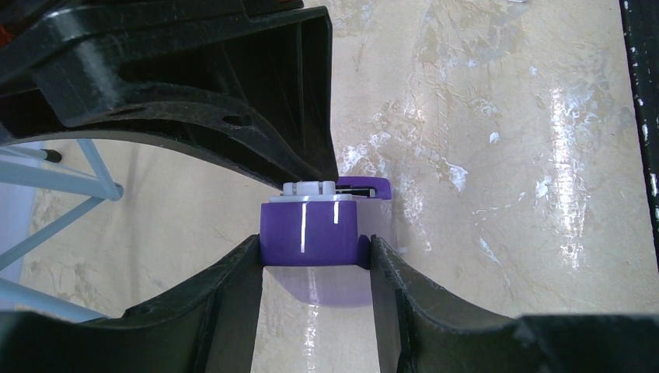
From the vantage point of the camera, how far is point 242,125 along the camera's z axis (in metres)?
0.106

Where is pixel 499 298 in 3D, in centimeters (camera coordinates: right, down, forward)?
(13.8, 9.2, 27.8)

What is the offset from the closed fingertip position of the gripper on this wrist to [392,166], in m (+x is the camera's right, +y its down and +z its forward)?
(0.064, -0.046, 0.177)

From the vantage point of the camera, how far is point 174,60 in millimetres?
87

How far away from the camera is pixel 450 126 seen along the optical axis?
1.036ft

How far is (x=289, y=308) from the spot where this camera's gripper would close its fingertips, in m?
0.208

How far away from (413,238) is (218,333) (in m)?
0.246

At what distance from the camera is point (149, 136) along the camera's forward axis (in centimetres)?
11.3

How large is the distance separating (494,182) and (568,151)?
65 mm

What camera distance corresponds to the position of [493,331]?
1.60 inches

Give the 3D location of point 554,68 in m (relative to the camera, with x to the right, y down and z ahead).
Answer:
(0.198, -0.108, 0.297)

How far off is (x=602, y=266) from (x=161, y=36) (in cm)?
32.7

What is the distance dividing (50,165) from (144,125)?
499 mm

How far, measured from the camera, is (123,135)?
111mm

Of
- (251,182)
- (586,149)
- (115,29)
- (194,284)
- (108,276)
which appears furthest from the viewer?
(108,276)

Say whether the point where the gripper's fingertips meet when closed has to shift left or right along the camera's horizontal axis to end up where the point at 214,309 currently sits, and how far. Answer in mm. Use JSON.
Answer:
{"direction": "left", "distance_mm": 21}

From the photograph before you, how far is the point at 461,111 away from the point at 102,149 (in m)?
0.453

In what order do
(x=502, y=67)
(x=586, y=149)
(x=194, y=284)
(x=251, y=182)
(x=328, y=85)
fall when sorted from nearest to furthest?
1. (x=194, y=284)
2. (x=328, y=85)
3. (x=586, y=149)
4. (x=502, y=67)
5. (x=251, y=182)

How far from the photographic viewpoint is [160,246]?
390 mm

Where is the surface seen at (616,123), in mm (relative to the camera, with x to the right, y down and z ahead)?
(235, -55, 275)

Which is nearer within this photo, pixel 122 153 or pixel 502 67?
pixel 502 67

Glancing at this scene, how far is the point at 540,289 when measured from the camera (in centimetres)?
27.1

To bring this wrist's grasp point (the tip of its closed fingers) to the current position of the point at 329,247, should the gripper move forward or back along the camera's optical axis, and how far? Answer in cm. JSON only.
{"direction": "back", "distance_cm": 2.5}

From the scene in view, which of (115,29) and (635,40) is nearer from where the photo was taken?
(115,29)

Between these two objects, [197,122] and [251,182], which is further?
[251,182]

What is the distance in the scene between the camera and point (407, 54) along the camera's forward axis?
0.341 meters

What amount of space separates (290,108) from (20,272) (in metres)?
0.538
